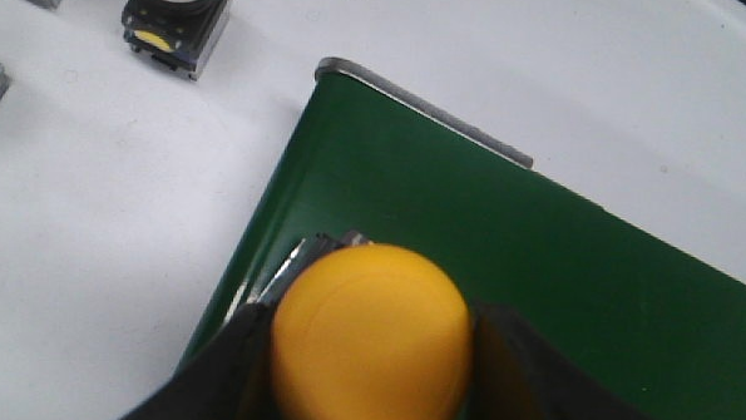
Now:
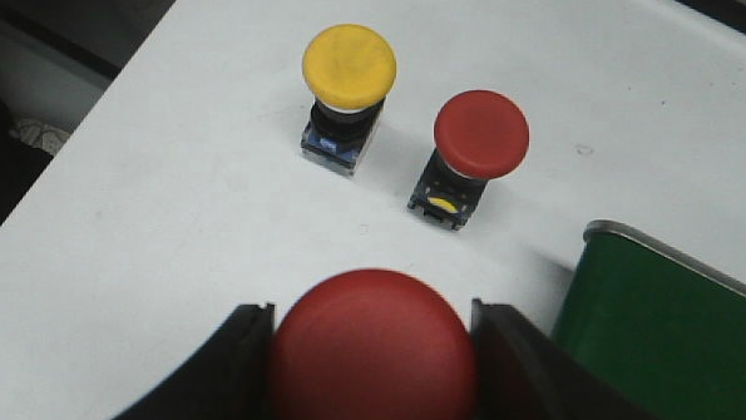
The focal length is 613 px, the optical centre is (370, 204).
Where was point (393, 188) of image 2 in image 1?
[111, 25]
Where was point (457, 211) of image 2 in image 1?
[171, 49]
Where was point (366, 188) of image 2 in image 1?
[75, 25]
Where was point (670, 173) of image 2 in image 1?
[444, 21]
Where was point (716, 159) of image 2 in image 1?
[494, 7]
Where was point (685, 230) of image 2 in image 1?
[455, 83]
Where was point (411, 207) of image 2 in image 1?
[136, 50]
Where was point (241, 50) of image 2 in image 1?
out of view
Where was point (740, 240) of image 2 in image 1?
[510, 94]
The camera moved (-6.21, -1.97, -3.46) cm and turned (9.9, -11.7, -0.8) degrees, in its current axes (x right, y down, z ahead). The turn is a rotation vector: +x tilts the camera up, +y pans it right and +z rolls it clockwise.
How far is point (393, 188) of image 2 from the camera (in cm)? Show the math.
In image 1: (111, 25)
Lens distortion: small
Corrected for the turn = (111, 25) rotated by (-9.9, 11.7, 0.8) degrees = (256, 140)
Shift in x = 256 - 393 = -137 px
Pixels from centre = 256 - 370 = -114 px
Depth = (focal length · move right - pixels from centre · move ahead) / shift = (613 · (-6.21) - (-114) · (-3.46)) / (-137) = (-3806.73 - 394.44) / (-137) = -4201.17 / (-137) = 30.7 cm
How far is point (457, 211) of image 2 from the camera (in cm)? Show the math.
In image 1: (171, 49)
Lens distortion: small
Corrected for the turn = (171, 49) rotated by (-9.9, 11.7, 0.8) degrees = (308, 161)
Shift in x = 308 - 457 = -149 px
Pixels from centre = 308 - 370 = -62 px
Depth = (focal length · move right - pixels from centre · move ahead) / shift = (613 · (-6.21) - (-62) · (-3.46)) / (-149) = (-3806.73 - 214.52) / (-149) = -4021.25 / (-149) = 27.0 cm
